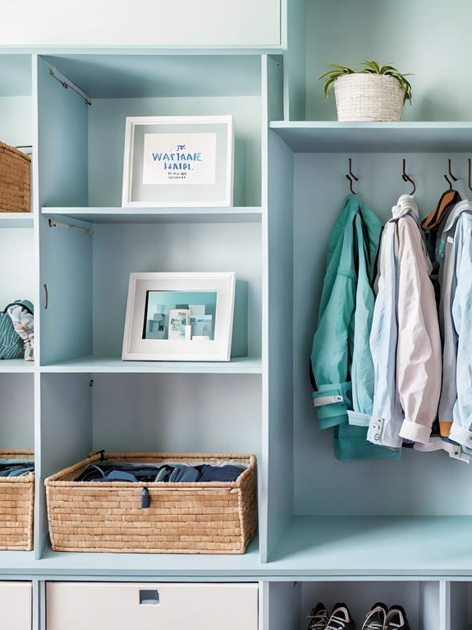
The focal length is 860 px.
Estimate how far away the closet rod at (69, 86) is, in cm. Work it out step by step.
Edges: (48, 70), (93, 104)
Actual size ≈ 17.3 cm
Size in the image = √((93 − 48)² + (104 − 70)²) = 56 px
Distance = focal length × actual size ÷ size in the image = 860 × 17.3 ÷ 56 = 265.7 cm
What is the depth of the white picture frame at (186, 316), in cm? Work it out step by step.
Edges: (125, 316), (234, 316)
Actual size ≈ 33.7 cm
Size in the image = 234 − 125 = 109 px
Distance = focal length × actual size ÷ size in the image = 860 × 33.7 ÷ 109 = 265.9 cm
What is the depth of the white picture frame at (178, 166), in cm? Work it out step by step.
Edges: (123, 161), (233, 160)
Actual size ≈ 33.9 cm
Size in the image = √((233 − 123)² + (161 − 160)²) = 110 px
Distance = focal length × actual size ÷ size in the image = 860 × 33.9 ÷ 110 = 265.0 cm
